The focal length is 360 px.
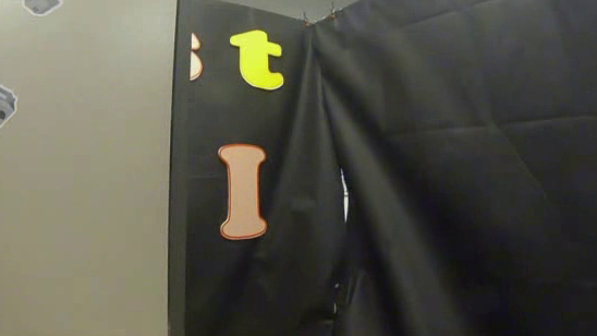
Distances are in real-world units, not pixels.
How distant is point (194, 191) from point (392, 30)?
900 millimetres

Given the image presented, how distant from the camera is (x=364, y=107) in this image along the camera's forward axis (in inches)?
45.64

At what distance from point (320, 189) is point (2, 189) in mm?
1018

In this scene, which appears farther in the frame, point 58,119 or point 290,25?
point 290,25

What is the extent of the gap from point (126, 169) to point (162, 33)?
15.4cm

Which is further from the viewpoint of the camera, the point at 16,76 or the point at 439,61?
the point at 439,61

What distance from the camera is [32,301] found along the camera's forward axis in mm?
191

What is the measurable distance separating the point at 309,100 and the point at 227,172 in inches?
18.31

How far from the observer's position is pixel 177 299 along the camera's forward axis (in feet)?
0.934

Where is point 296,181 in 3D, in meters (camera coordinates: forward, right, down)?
(1.153, -0.004, 0.050)

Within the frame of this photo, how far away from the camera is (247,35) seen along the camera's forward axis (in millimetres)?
1197

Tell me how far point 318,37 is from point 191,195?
2.991ft

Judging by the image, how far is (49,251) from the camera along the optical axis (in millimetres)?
209

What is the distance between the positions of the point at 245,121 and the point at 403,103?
50.4cm

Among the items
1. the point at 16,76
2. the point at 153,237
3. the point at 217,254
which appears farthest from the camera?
the point at 217,254

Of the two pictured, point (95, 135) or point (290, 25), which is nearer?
point (95, 135)

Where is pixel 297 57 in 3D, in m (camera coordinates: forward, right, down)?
(1.302, 0.021, -0.483)

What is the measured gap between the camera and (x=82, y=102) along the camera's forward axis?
238 mm

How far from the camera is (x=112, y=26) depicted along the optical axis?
25.9cm

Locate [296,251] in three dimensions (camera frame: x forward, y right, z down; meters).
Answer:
(1.100, 0.002, 0.301)

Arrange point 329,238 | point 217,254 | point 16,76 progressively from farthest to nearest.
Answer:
point 329,238
point 217,254
point 16,76

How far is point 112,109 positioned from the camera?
25.6 centimetres

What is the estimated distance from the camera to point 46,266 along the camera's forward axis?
0.205 meters
